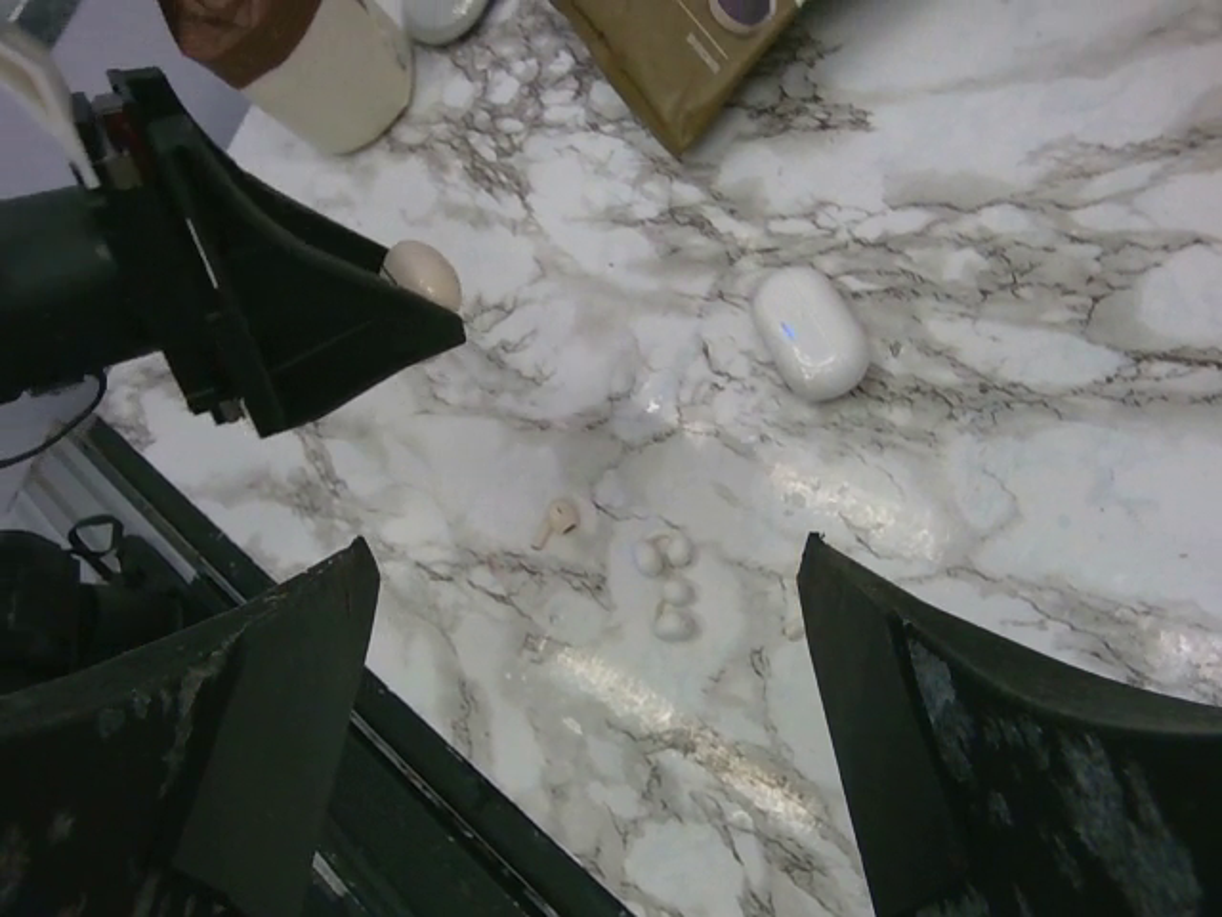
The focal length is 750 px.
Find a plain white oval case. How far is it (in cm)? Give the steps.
Pixel: (816, 342)
Edge pixels: (771, 352), (850, 313)
Span in the image = √((850 - 771)² + (352 - 313)²) = 88 px
Real span ≈ 3.8 cm
Depth = focal length × real span / span in the image = 750 × 3.8 / 88 = 32.4 cm
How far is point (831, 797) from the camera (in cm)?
30.1
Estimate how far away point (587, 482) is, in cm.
39.3
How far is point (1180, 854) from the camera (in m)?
0.054
